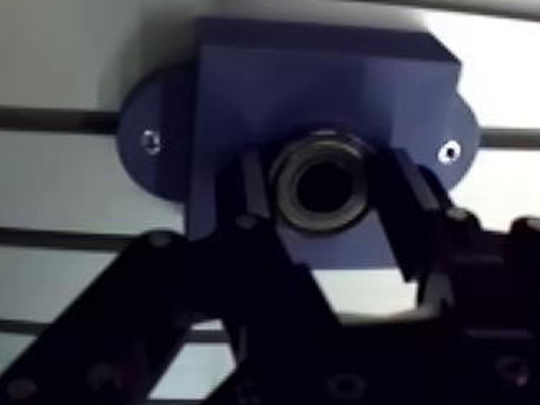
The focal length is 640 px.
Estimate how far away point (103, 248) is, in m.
0.230
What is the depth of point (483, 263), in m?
0.110
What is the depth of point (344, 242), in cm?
19.7
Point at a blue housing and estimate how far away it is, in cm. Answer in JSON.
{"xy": [329, 73], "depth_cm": 17.1}
